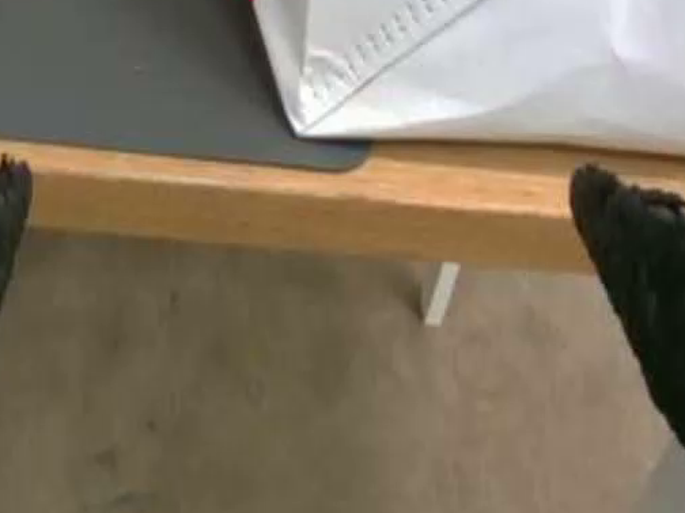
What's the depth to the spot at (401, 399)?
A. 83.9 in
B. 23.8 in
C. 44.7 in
C.
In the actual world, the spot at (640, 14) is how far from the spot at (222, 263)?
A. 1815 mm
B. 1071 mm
B.
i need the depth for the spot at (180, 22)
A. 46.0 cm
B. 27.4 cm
B.
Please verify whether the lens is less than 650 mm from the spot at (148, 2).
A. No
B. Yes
B.
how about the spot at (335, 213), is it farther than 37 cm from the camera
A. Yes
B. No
B.
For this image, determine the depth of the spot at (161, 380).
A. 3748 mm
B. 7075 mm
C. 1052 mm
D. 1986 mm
C.
